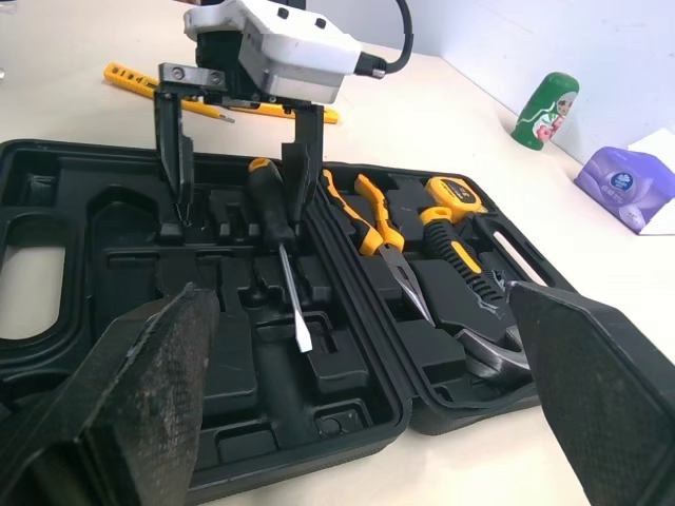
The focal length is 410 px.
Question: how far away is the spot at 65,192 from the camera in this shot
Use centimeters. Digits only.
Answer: 24.2

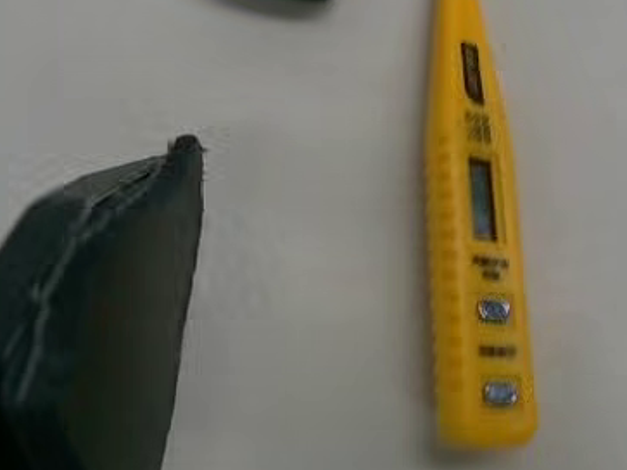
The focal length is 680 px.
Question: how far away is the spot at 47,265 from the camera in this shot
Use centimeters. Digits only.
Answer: 6.5

